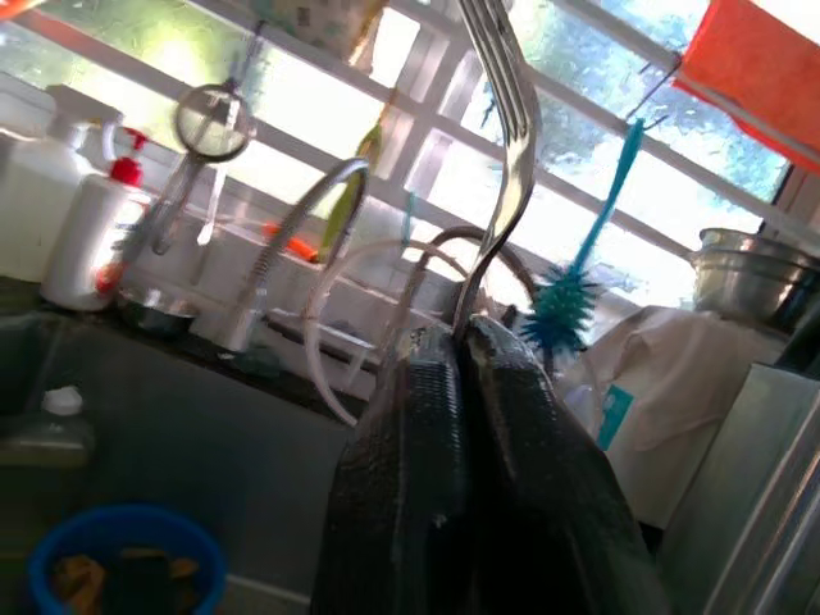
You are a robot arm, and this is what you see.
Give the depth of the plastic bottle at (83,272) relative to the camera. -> 49.9 cm.
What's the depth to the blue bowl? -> 51.4 cm.
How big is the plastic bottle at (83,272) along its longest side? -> 16.3 cm.
